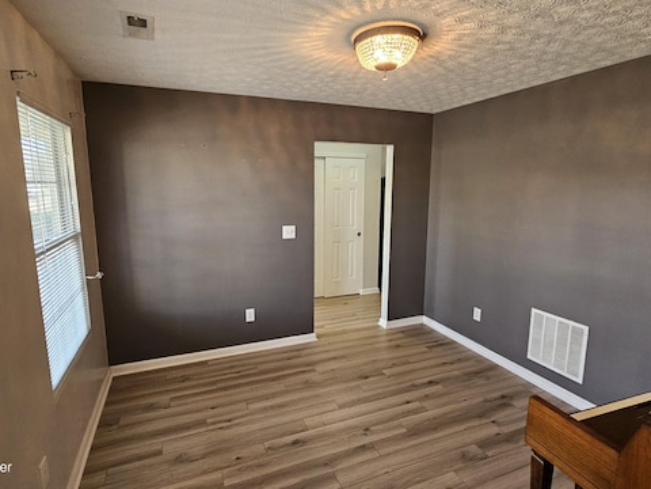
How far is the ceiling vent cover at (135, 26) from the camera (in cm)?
172.6
